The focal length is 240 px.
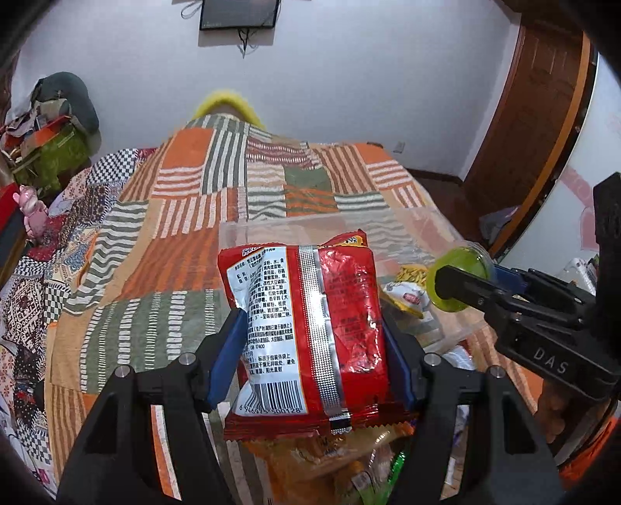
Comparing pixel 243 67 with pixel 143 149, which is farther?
pixel 243 67

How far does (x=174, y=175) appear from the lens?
1.532 ft

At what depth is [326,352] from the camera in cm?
9.3

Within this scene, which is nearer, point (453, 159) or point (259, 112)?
point (259, 112)

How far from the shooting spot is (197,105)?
1.079 metres

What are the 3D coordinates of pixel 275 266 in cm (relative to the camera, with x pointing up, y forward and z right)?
(-0.7, 11.4, -1.7)

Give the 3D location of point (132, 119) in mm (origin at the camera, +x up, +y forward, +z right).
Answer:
(796, 964, -1078)

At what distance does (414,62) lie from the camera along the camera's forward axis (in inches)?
43.54

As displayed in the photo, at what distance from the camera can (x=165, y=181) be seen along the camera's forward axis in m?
0.453

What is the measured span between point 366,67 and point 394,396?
5.289 ft

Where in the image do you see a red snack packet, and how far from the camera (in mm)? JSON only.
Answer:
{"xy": [307, 330], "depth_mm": 99}

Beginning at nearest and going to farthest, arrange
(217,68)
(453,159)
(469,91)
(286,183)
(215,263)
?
(215,263)
(286,183)
(217,68)
(469,91)
(453,159)

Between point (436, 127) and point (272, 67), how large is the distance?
132.4cm

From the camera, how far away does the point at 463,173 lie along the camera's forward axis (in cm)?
190.0

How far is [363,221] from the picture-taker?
476 mm

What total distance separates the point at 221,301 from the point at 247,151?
0.485 metres

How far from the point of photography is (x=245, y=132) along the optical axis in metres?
0.645

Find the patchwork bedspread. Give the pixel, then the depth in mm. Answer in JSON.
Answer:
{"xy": [163, 218], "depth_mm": 405}

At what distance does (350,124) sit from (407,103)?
461mm
